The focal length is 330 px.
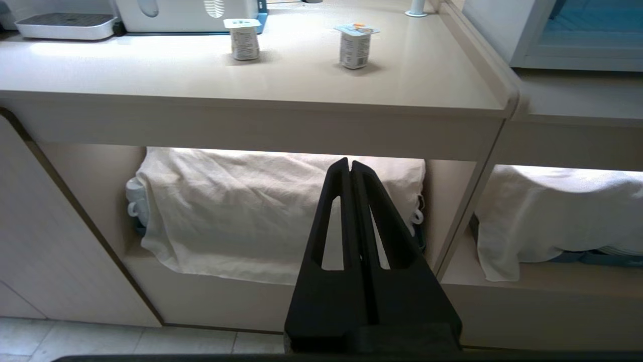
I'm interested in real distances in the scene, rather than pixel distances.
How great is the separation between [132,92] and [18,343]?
1166 millimetres

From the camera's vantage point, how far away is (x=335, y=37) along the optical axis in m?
0.71

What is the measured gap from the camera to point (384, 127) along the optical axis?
0.52m

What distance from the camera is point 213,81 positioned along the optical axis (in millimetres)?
547

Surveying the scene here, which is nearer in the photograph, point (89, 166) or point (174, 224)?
point (89, 166)

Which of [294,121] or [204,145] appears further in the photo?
[204,145]

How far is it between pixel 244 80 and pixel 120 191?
0.52 meters

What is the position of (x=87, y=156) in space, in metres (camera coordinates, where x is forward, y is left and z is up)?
(0.723, 0.525, 0.063)

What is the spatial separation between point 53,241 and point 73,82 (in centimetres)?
47.1

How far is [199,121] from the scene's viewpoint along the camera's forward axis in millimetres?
534

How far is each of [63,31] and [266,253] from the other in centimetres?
66.5

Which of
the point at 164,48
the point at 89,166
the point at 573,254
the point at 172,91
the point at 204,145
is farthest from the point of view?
the point at 573,254

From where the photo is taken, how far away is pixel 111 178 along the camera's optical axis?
2.634 feet

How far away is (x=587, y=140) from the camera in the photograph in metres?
0.51

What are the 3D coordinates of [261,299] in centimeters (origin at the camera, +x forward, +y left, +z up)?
(95.0, 17.7, -33.3)

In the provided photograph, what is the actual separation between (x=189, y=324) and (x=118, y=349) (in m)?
0.24

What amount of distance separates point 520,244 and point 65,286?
1.27 meters

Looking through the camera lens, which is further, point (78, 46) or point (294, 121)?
point (78, 46)

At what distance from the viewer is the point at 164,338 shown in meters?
1.11

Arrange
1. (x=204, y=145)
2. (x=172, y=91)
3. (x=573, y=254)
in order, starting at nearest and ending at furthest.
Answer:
(x=172, y=91) → (x=204, y=145) → (x=573, y=254)

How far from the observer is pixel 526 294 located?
83.5cm

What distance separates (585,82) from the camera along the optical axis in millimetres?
553

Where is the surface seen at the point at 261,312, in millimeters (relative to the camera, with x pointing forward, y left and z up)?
(1014, 190, -398)
